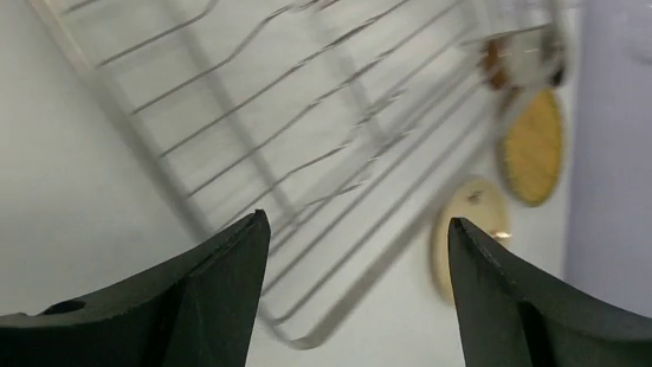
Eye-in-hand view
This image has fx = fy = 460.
(1) Which direction and how far sideways to align the fingertips with the cream speckled plate at pixel column 478, row 201 in cm? Just the number. Use signs: + is right.
Solution: 12.7
(2) Quick check: fingertips to the cream speckled plate at pixel column 478, row 201, along the approach axis, how far in cm? Just the number.
Solution: 24.8
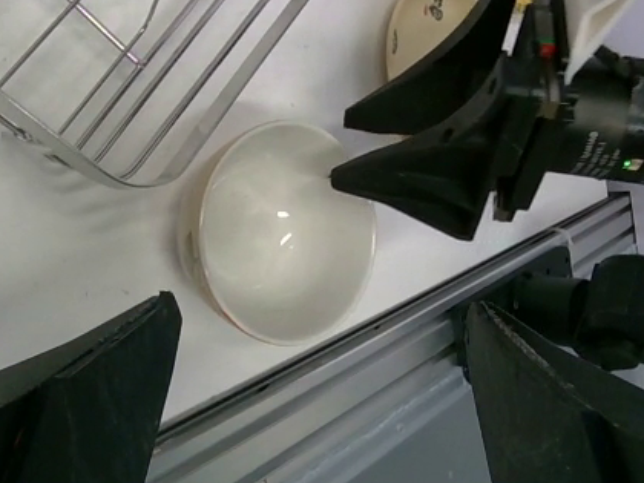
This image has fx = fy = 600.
(3) Which direction and how far sideways to align the fingertips with the bowl at pixel column 276, row 244 in cm? Just the number. Positive means right.
Solution: -3.9
(4) Quick check: fingertips to the dish rack at pixel column 89, row 2, along the approach axis, how far in cm? Just the number.
Solution: 19.8
